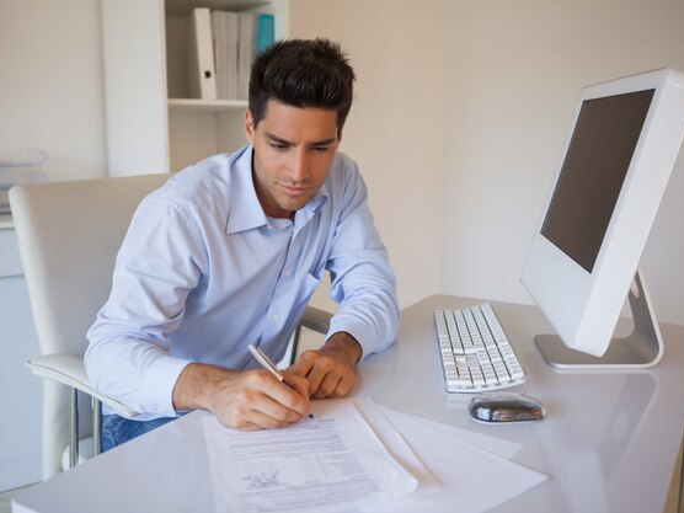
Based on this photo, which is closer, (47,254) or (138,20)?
(47,254)

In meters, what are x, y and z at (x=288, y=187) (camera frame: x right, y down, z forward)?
(-0.10, -0.13, 1.38)

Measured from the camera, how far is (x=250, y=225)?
1427mm

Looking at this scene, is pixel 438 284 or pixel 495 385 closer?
pixel 495 385

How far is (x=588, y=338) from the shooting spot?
106 cm

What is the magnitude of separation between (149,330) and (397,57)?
97.6 inches

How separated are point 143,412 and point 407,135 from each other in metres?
2.54

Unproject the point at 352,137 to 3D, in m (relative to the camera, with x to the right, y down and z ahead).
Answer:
(0.05, -0.53, 3.31)

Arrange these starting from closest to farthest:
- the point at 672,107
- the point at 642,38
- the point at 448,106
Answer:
the point at 672,107, the point at 642,38, the point at 448,106

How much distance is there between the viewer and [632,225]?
1033mm

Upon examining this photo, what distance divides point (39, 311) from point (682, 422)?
1.13m

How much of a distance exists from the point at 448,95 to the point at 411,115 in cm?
25

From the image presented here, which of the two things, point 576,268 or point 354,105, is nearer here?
point 576,268

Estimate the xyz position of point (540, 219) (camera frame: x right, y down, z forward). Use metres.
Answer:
(0.40, -0.07, 1.51)

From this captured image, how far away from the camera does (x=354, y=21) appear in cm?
323

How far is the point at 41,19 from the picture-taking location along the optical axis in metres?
2.47

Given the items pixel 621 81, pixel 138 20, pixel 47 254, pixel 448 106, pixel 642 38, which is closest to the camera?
pixel 621 81

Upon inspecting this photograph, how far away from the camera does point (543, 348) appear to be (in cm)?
137

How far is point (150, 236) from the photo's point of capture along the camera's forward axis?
4.22 feet

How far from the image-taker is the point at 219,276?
1403mm

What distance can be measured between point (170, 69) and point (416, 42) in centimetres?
135

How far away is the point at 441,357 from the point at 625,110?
19.9 inches

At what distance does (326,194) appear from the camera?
1.55 m
